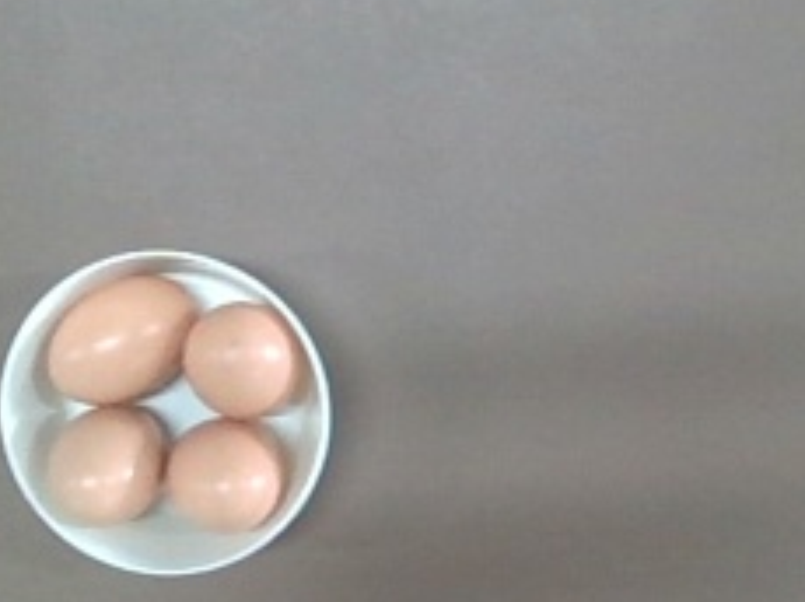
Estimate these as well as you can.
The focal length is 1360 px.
Need to know how long the topmost egg located at (x=113, y=344) is before moving on. Answer in a sentence.
Answer:
End to end, the topmost egg located at (x=113, y=344) spans about 5.8 cm.
How much is the width of the topmost egg located at (x=113, y=344)? Answer in a sentence.
Answer:
The width across the topmost egg located at (x=113, y=344) works out to 4.1 cm.
